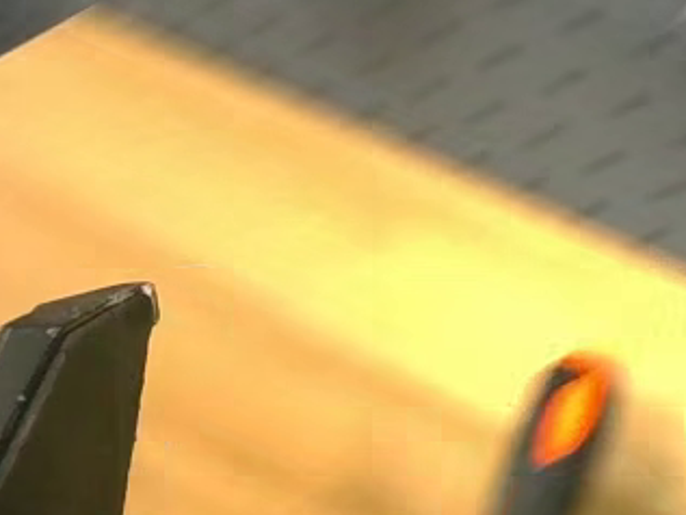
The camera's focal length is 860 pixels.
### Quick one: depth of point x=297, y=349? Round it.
approximately 26 cm

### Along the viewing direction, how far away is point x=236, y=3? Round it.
approximately 34 cm

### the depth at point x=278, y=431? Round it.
approximately 24 cm

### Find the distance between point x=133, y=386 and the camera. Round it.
approximately 10 cm

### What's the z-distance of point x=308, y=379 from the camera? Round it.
approximately 26 cm

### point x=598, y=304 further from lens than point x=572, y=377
yep

